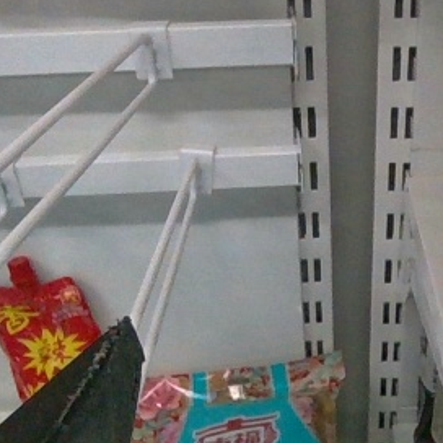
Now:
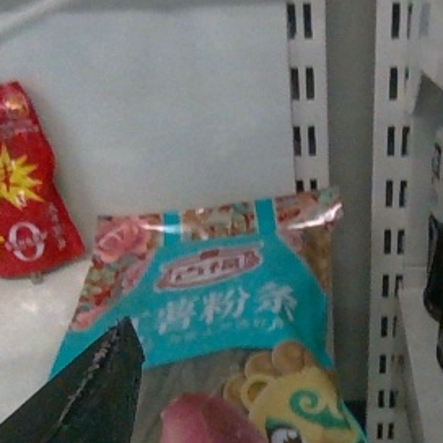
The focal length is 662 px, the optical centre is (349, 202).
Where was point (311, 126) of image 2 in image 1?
[319, 301]
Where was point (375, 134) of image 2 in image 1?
[372, 307]
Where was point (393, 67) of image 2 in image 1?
[388, 260]
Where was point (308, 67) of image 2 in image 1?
[316, 258]
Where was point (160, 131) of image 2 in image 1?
[190, 309]
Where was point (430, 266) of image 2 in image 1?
[419, 419]
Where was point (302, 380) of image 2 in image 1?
out of view
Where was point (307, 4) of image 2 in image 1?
[315, 212]
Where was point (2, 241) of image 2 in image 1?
hidden
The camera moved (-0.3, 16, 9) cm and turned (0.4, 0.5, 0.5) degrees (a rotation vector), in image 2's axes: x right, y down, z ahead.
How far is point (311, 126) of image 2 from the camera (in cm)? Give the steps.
Same point in image 1: (319, 301)
Lens distortion: small
Without the rotation = (319, 301) rotated by (-0.4, -0.5, -0.5) degrees = (314, 306)
Parallax in y = 306 − 126 = 180 px
Pixels from centre = 306 − 202 = 104 px
Depth = (focal length × move down − pixels from centre × move ahead) ÷ parallax = (662 × 16 − 104 × 9) ÷ 180 = (10592 − 936) ÷ 180 = 9656 ÷ 180 = 53.6 cm
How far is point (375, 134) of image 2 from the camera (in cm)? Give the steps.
Same point in image 1: (372, 307)
Lens distortion: small
Without the rotation = (372, 307) rotated by (-0.4, -0.5, -0.5) degrees = (367, 312)
Parallax in y = 312 − 134 = 178 px
Pixels from centre = 312 − 202 = 110 px
Depth = (focal length × move down − pixels from centre × move ahead) ÷ parallax = (662 × 16 − 110 × 9) ÷ 178 = (10592 − 990) ÷ 178 = 9602 ÷ 178 = 53.9 cm
